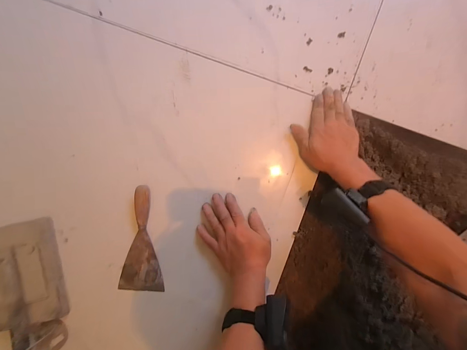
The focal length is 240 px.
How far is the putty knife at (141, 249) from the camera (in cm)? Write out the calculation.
Edge pixels: (145, 185), (141, 291)
Physical size across the line of sight: about 21.4 cm
Apparent size = sqrt((145 - 141)^2 + (291 - 185)^2) = 106 px
Distance = focal length * physical size / apparent size = 240 * 21.4 / 106 = 48.5 cm
